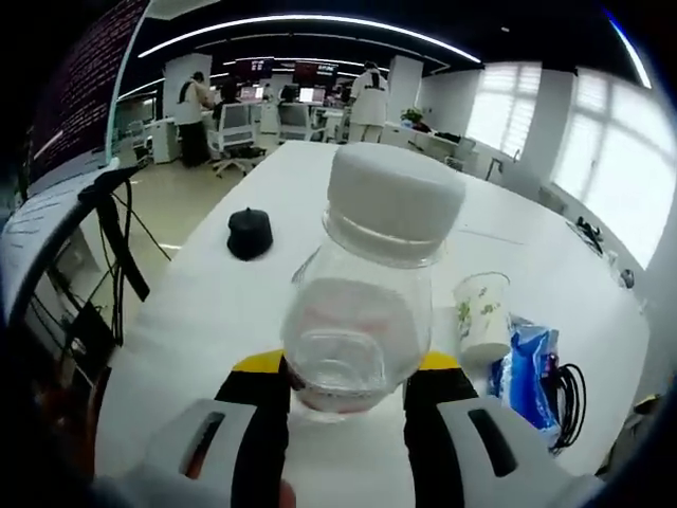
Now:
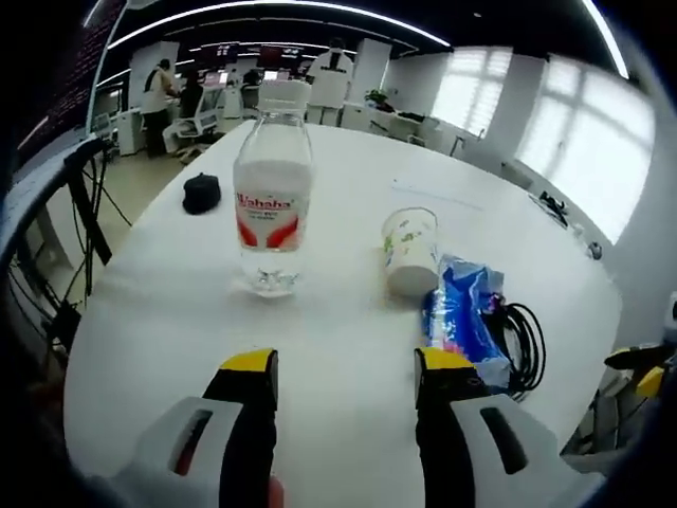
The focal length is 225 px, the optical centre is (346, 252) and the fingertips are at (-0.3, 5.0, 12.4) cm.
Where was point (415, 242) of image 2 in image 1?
[495, 314]
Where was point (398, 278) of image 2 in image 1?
[474, 350]
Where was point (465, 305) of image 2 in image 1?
[528, 372]
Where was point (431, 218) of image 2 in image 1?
[505, 282]
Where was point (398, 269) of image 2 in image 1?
[478, 345]
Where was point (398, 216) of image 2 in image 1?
[474, 281]
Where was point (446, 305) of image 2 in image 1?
[512, 372]
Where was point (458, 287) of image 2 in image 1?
[522, 352]
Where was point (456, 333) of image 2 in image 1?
[518, 402]
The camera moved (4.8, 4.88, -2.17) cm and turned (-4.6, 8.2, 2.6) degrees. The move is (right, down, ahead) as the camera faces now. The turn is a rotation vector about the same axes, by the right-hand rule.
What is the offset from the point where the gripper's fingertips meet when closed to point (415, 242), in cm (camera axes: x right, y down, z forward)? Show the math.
Same point in image 1: (495, 314)
Lens distortion: too large to triangulate
Estimated depth: about 21.7 cm
Right of the camera: about 7.0 cm
Down from the camera: about -1.0 cm
From the fingertips = (right, down, depth) - fingertips = (7.0, -1.0, 21.7) - (-0.3, 5.0, 12.4) = (7.3, -6.0, 9.3) cm
Is that point where the fingertips would close? no
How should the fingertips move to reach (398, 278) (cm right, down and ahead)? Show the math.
Same point in image 1: (474, 350)
Lens distortion: too large to triangulate
Estimated depth: about 21.8 cm
Right of the camera: about 5.2 cm
Down from the camera: about 2.7 cm
From the fingertips = (right, down, depth) - fingertips = (5.2, 2.7, 21.8) - (-0.3, 5.0, 12.4) = (5.5, -2.3, 9.4) cm
Is that point where the fingertips would close? no
